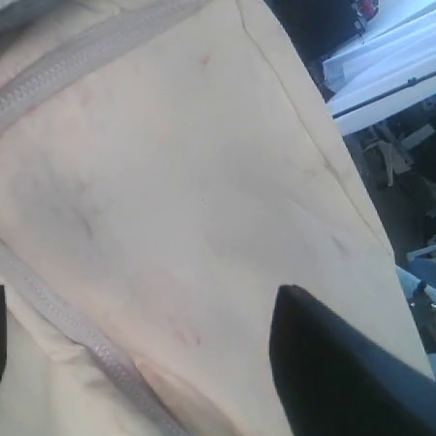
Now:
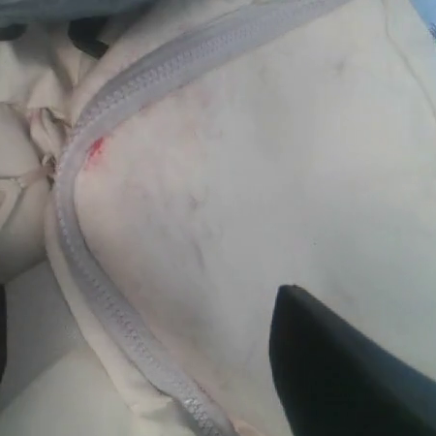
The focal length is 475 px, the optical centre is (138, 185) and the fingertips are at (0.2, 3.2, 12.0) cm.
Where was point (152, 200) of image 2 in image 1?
[43, 186]
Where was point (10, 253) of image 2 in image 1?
out of view
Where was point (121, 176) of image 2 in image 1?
[14, 170]
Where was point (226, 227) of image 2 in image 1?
[115, 201]
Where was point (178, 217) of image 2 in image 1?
[68, 198]
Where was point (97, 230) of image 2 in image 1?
out of view
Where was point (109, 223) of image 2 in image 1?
[8, 208]
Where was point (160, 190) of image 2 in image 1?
[50, 177]
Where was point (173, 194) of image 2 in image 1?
[62, 179]
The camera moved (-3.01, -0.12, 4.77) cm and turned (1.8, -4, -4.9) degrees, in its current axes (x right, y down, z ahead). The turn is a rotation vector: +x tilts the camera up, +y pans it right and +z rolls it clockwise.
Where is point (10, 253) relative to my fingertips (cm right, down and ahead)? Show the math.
Match in image 1: out of view, so can't triangulate
Estimated depth ~ 18.3 cm
Right of the camera = (x - centre x) * depth / focal length = (10 - 138) * 18.3 / 475 = -4.9 cm
Down from the camera = (y - centre y) * depth / focal length = (253 - 185) * 18.3 / 475 = 2.6 cm
Offset = (right, down, depth) - fingertips = (-4.9, 2.6, 18.3) - (0.2, 3.2, 12.0) = (-5.1, -0.6, 6.3) cm
If I closed now, would that point be between the fingertips? no
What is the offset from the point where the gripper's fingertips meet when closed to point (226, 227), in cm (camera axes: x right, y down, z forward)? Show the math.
Match in image 1: (115, 201)
Lens distortion: small
Corrected for the turn = (115, 201) rotated by (-1.8, 4, 4.9) degrees = (146, 215)
Parallax in x = 146 - 226 = -80 px
Pixels from centre = 146 - 138 = 8 px
Depth = (focal length * move right - pixels from centre * move ahead) / parallax = (475 * (-3.01) - 8 * 4.77) / (-80) = (-1429.75 - 38.16) / (-80) = -1467.91 / (-80) = 18.3 cm
Right of the camera = (x - centre x) * depth / focal length = (226 - 138) * 18.3 / 475 = 3.4 cm
Down from the camera = (y - centre y) * depth / focal length = (227 - 185) * 18.3 / 475 = 1.6 cm
Offset = (right, down, depth) - fingertips = (3.4, 1.6, 18.3) - (0.2, 3.2, 12.0) = (3.2, -1.6, 6.3) cm
If I closed now, would that point be between the fingertips? no
